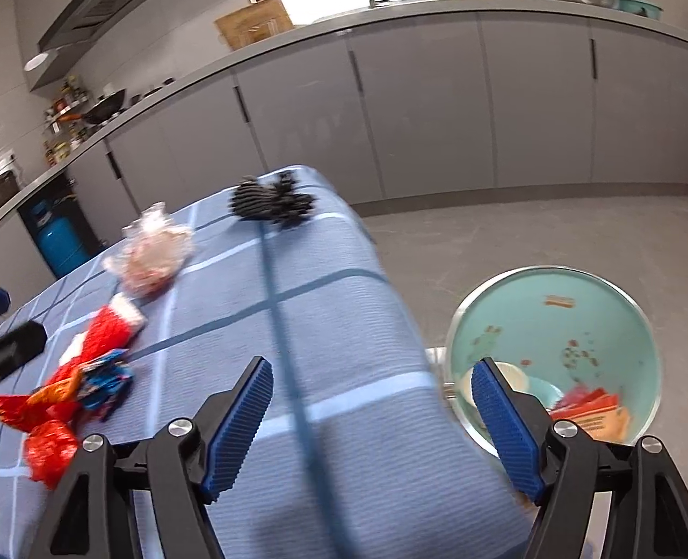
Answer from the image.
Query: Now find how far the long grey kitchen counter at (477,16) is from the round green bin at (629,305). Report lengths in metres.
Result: They're about 0.966 meters apart.
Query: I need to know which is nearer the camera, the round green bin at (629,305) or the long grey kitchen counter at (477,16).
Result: That's the round green bin.
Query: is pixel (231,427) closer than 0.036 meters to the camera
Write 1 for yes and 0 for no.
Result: 0
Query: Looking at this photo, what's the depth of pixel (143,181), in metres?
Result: Approximately 1.325 meters.
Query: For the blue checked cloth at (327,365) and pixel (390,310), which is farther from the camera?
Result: Pixel (390,310) is the farther one.
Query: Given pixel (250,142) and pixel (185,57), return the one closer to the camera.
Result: It looks like pixel (250,142) is nearer.
